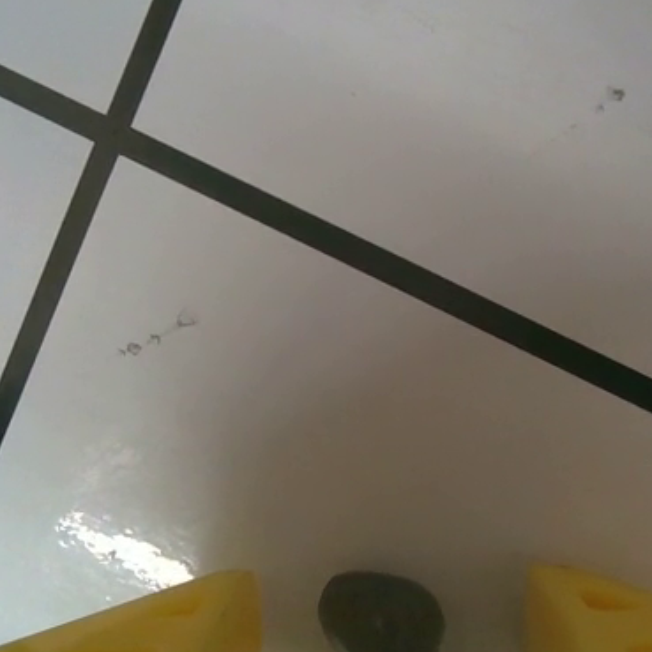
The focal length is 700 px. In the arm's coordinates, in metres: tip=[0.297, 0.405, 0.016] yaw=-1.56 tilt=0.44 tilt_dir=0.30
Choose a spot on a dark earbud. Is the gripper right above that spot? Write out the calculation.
Dark earbud: at (380, 628)
Going straight down, the gripper lands at: (389, 604)
Offset right in the picture ≈ 0.000 m
Offset up in the picture ≈ -0.002 m
Picture right, in the arm's axes = (cos(yaw), sin(yaw)) = (cos(-1.56), sin(-1.56)) = (0.011, -1.000)
Picture up, in the arm's axes = (-sin(yaw), cos(yaw)) = (1.000, 0.011)
Move = offset right · picture right + offset up · picture up = 0.000 · (0.011, -1.000) + (-0.002) · (1.000, 0.011) = (-0.002, 0.000) m
Goal = tip + move = (0.297, 0.405) + (-0.002, 0.000) = (0.295, 0.405) m
Length of the move = √((-0.002)² + 0.000²) = 0.002 m
Lined up (within 0.02 m)? 0.002 < 0.02, so yes
